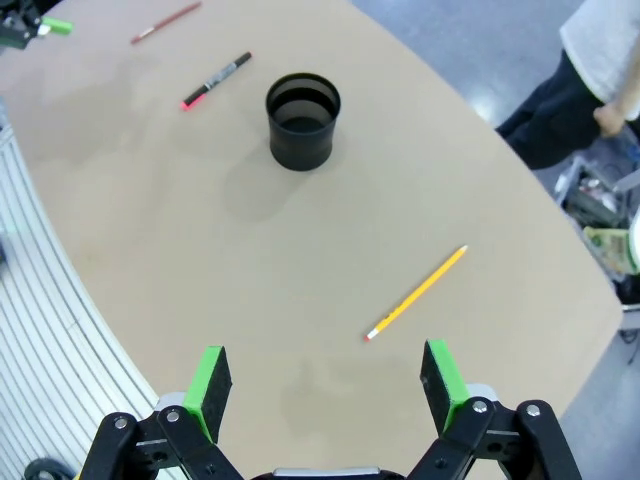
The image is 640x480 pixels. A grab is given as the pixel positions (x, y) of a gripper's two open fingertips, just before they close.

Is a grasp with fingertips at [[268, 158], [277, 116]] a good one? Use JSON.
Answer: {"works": true}

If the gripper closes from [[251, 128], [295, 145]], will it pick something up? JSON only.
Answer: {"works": false, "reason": "finger_hits_object"}

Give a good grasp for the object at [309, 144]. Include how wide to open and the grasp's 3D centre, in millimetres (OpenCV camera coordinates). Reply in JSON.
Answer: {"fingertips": [[265, 139], [338, 141]], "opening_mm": 82, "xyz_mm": [-19, -123, 391]}

